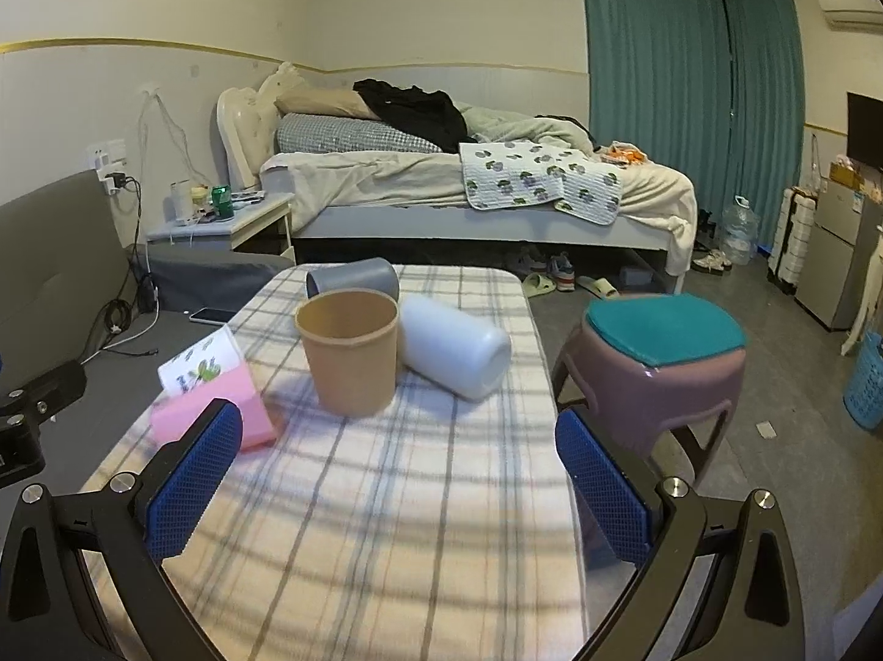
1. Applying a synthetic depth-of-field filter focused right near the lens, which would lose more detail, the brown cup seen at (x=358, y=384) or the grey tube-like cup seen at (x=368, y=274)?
the grey tube-like cup
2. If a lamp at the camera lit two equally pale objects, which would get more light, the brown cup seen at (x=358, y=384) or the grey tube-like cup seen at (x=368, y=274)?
the brown cup
